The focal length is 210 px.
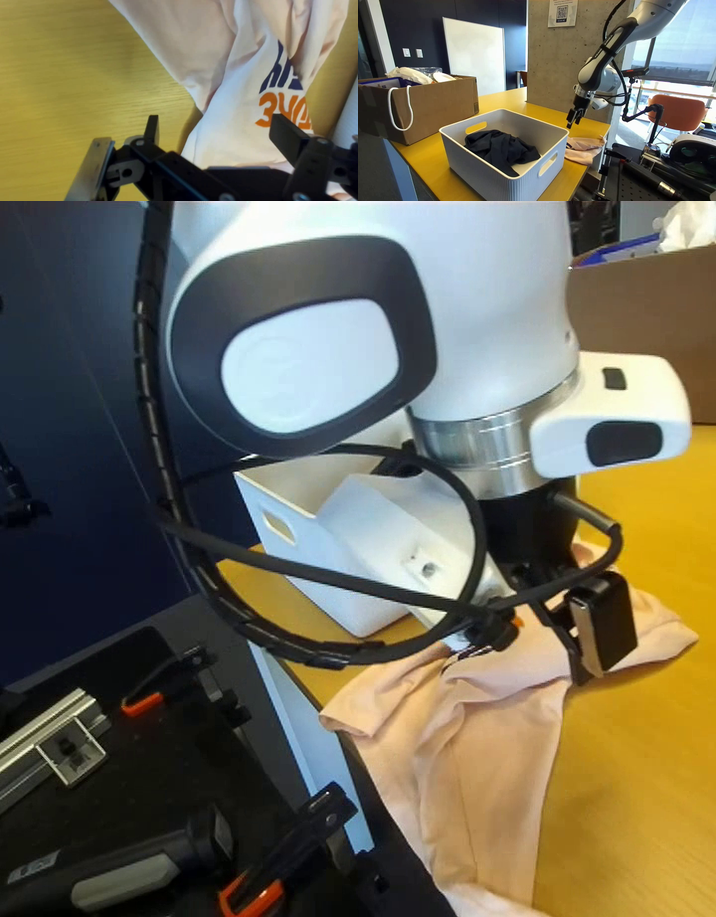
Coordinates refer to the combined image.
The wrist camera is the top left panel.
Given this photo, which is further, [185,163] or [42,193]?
[42,193]

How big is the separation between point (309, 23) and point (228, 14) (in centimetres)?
8.6

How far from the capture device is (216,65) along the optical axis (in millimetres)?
228

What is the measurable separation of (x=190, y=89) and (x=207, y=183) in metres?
0.165

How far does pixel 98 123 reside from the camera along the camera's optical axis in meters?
0.252

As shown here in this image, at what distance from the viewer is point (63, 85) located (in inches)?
8.79

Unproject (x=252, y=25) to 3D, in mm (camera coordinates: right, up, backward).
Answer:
(73, 76, -205)

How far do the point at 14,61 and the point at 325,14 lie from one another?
0.311 m

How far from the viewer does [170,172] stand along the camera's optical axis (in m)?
0.085

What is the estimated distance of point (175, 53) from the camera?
8.52 inches

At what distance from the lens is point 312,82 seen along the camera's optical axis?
0.830ft

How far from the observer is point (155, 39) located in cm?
20.8

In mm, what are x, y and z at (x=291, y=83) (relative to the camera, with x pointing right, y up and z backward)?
(125, 19, -228)

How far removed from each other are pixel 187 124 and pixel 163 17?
13.3 cm

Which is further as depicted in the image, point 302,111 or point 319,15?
point 302,111

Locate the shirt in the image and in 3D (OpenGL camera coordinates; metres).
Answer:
[237,134], at (0.073, -0.042, -0.254)

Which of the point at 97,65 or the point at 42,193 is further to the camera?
the point at 42,193

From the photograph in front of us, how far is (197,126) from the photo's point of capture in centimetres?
25.9
